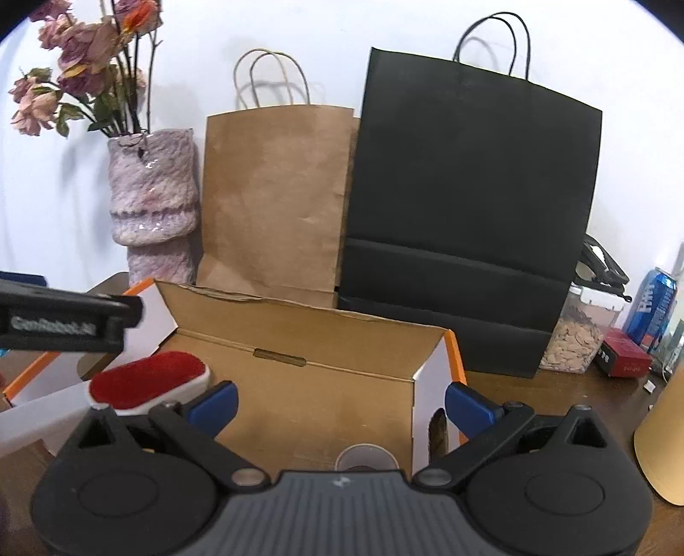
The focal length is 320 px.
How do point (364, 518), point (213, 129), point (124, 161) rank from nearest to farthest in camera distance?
point (364, 518) < point (124, 161) < point (213, 129)

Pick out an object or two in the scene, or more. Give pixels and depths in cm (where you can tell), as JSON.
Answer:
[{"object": "red box", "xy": [626, 357]}, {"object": "blue can", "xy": [654, 312]}, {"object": "jar", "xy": [573, 338], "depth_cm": 32.3}, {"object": "white tape roll", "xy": [366, 460], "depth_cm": 20.9}]

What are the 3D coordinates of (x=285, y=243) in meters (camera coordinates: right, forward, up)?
(-0.068, 0.358, 0.076)

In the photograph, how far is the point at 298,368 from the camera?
32.3 cm

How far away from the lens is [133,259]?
368mm

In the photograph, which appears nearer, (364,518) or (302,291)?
(364,518)

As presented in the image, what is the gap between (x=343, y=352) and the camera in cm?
31.7

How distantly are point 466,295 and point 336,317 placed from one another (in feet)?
0.450

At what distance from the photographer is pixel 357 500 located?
0.050 meters

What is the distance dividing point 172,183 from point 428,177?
305 mm

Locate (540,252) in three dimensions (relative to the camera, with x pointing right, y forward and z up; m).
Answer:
(0.201, 0.277, 0.058)

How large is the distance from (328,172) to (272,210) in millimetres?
78

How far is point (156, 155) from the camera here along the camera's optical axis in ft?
0.995

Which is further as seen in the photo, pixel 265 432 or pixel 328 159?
pixel 328 159

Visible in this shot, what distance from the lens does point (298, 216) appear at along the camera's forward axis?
34.6 cm

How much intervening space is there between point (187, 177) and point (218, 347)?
0.229 metres

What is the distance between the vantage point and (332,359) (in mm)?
323

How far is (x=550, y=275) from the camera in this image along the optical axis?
284 mm
